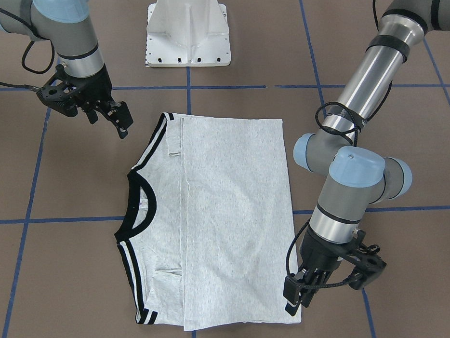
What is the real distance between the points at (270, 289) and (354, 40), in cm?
86.4
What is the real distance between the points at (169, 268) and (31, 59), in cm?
76.5
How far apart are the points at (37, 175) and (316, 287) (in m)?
0.72
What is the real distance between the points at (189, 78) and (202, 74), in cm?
4.1
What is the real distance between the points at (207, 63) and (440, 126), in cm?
71.8
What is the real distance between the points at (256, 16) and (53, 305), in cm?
104.8
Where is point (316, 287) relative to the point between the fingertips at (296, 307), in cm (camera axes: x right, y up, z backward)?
3.3, 4.8, 1.9
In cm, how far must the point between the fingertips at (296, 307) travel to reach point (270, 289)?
10.9
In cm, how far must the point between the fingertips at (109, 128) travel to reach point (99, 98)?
12.7
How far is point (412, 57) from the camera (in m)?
1.09
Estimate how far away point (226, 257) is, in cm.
78.7
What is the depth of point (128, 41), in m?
1.07
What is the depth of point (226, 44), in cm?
106.4
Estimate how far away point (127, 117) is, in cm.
70.8
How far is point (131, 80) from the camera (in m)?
1.00
